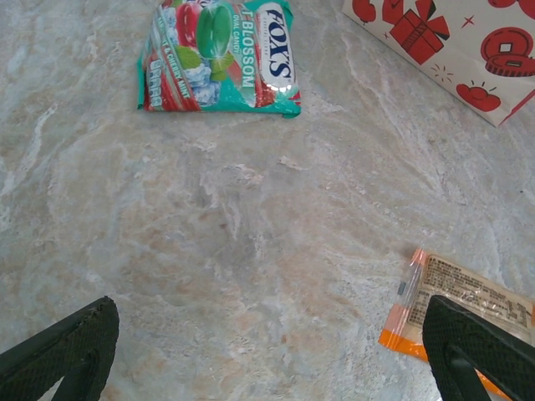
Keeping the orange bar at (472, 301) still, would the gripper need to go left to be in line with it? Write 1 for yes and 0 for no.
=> 0
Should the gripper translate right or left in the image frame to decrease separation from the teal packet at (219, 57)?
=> left
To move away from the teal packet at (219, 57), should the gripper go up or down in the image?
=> down
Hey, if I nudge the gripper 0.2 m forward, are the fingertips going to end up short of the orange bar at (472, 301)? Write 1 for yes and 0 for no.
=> 0
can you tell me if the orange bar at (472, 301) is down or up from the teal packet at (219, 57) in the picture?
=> down
